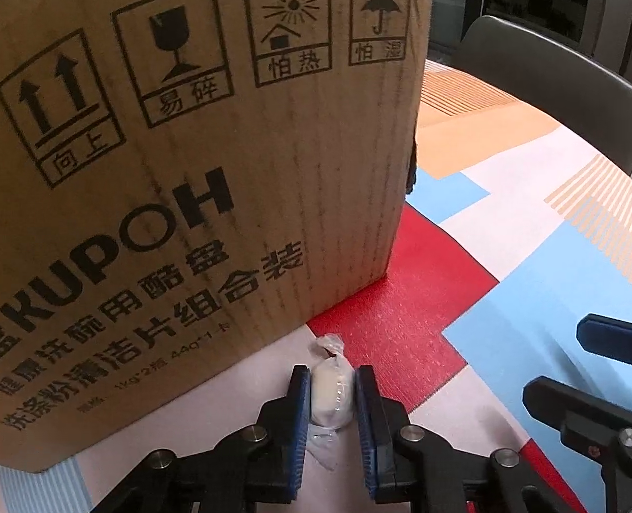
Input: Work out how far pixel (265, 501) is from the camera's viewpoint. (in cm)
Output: ~5.7 cm
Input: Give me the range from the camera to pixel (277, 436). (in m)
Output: ~0.075 m
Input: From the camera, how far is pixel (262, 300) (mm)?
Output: ~105 mm
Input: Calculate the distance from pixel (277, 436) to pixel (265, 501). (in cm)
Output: ~2.0 cm
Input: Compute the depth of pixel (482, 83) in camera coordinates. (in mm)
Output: ~348 mm
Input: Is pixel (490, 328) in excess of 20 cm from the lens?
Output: no
